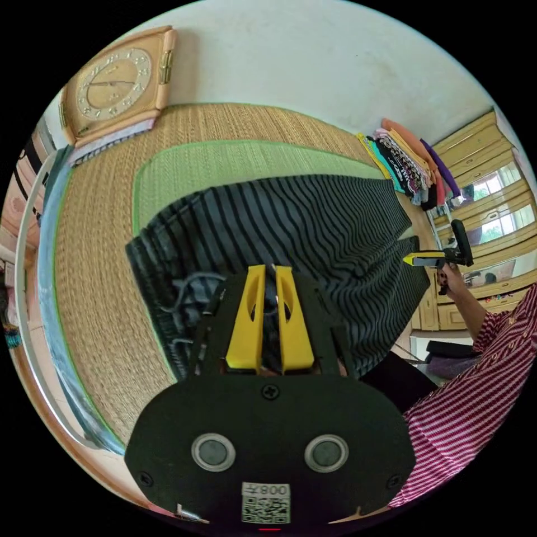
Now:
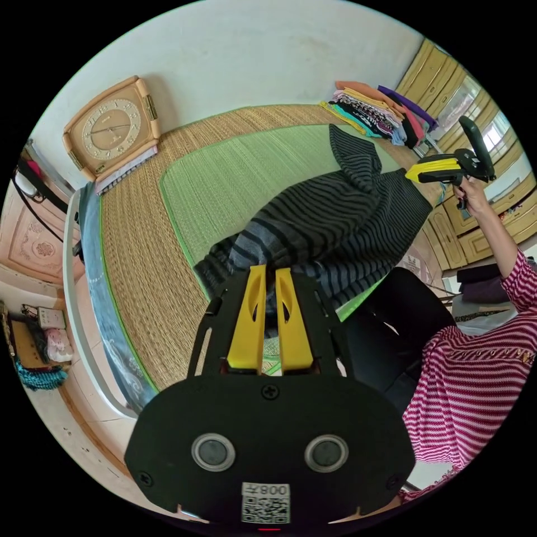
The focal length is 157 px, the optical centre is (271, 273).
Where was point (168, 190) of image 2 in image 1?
[143, 190]
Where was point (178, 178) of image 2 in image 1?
[162, 175]
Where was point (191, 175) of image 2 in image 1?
[180, 177]
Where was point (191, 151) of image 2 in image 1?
[192, 140]
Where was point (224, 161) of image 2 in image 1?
[230, 170]
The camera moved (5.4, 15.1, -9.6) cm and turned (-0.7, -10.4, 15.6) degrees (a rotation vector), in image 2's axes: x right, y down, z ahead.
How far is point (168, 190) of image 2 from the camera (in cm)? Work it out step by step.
Match in image 1: (143, 190)
Lens distortion: too large to triangulate
Depth ~ 38.3 cm
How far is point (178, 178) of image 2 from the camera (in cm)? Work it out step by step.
Match in image 1: (162, 175)
Lens distortion: too large to triangulate
Depth ~ 39.6 cm
